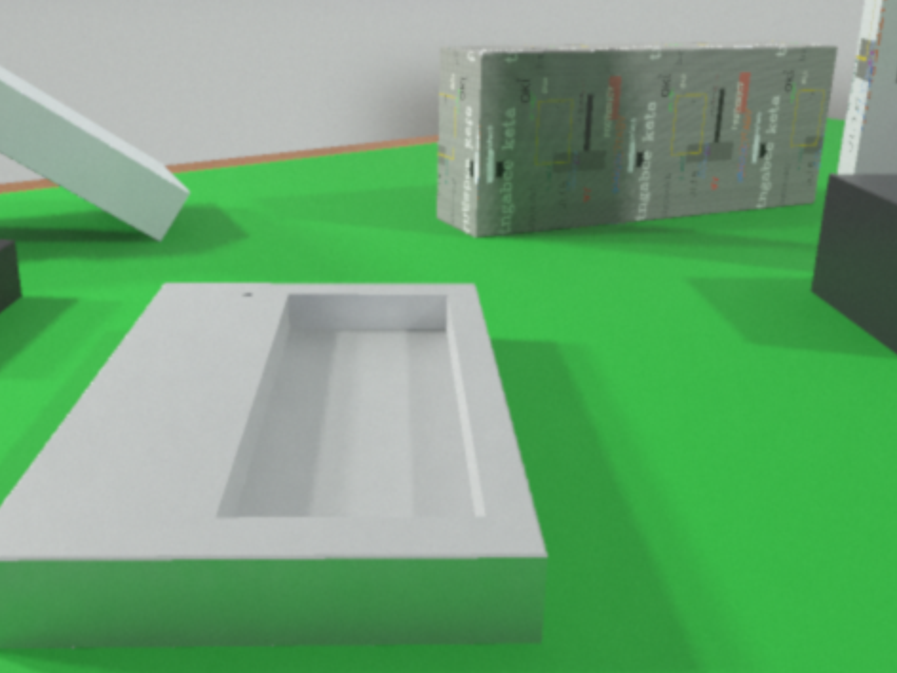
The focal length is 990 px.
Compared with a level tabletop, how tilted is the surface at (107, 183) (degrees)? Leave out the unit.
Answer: 90
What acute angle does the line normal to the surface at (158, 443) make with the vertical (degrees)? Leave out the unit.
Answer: 0
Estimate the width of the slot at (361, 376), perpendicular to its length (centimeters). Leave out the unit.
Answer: 5.3
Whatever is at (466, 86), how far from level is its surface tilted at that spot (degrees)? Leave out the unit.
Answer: 90
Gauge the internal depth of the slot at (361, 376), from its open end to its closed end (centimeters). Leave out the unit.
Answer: 1.2
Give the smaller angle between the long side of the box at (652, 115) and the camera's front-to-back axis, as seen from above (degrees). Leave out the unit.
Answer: 64
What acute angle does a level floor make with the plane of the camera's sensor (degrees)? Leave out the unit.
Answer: 70
